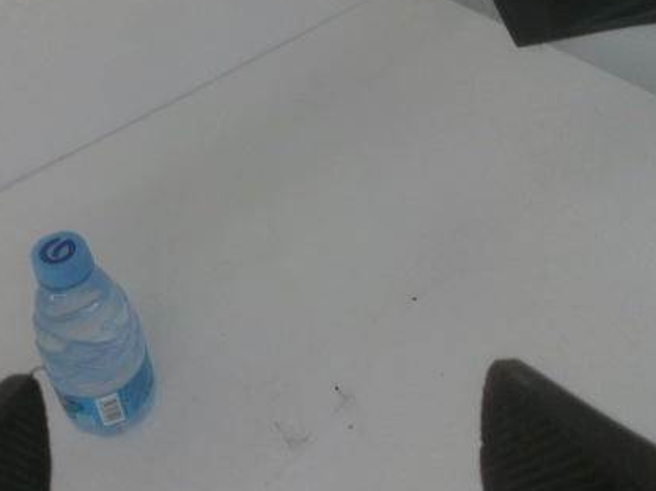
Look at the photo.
Can you tell me the distance from the gripper's fingers to the bottle (mm)? Answer in JSON.

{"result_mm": 308}

